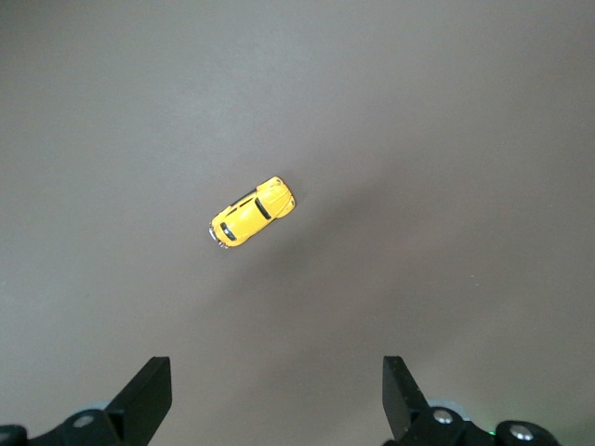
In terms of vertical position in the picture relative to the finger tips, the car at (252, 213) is further up.
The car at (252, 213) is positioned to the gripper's left.
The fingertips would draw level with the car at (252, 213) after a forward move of 269 millimetres.
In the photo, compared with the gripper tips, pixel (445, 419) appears lower.
